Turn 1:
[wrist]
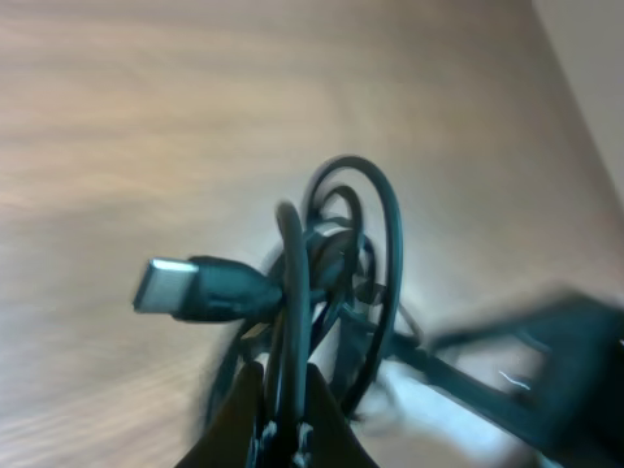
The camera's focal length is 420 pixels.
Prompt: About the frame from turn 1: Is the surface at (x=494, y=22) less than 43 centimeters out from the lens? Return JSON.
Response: {"answer": false}

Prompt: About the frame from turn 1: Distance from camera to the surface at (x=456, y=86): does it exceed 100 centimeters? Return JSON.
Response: {"answer": false}

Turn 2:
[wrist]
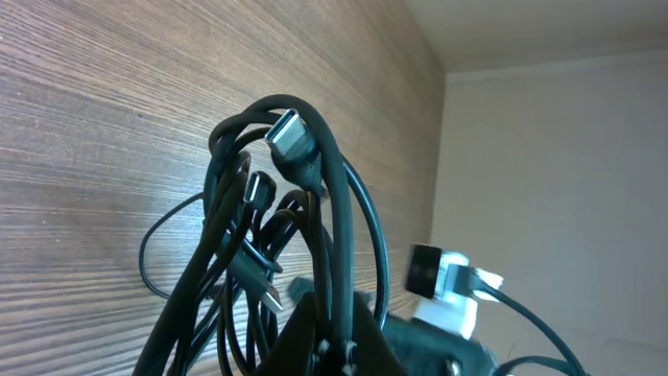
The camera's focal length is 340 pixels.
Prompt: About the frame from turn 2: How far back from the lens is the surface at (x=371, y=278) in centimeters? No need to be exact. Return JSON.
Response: {"answer_cm": 64}

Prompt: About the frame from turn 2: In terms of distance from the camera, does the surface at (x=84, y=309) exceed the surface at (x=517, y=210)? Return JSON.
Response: {"answer": false}

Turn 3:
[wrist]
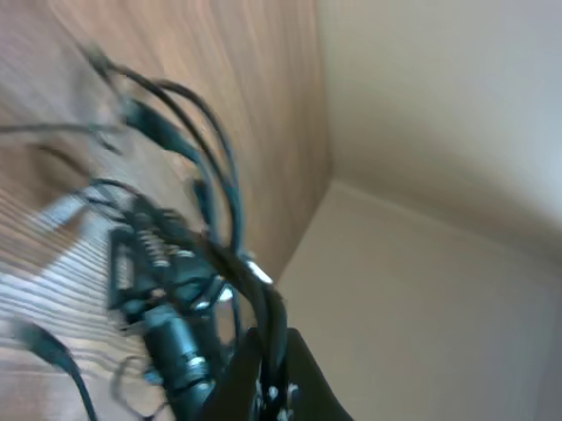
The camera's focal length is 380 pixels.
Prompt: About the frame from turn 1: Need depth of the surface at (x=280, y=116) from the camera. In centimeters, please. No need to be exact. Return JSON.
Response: {"answer_cm": 40}

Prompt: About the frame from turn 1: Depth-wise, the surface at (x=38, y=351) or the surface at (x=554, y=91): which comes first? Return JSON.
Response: {"answer": "surface at (x=38, y=351)"}

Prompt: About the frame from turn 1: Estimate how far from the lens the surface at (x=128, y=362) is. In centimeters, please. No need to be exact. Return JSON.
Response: {"answer_cm": 27}

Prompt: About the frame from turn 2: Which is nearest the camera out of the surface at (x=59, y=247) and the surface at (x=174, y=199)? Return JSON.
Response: {"answer": "surface at (x=59, y=247)"}

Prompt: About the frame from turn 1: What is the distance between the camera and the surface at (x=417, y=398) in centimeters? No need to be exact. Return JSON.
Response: {"answer_cm": 40}

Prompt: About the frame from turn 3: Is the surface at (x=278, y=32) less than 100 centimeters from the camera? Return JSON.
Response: {"answer": true}

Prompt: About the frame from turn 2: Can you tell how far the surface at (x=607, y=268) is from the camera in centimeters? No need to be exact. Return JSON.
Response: {"answer_cm": 75}

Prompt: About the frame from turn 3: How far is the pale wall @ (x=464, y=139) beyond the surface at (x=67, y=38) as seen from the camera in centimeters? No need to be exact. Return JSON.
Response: {"answer_cm": 46}

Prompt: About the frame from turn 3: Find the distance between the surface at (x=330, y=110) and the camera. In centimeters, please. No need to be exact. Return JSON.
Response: {"answer_cm": 86}

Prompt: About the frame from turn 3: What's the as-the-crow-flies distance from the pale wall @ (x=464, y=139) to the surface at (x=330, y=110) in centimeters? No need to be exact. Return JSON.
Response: {"answer_cm": 29}

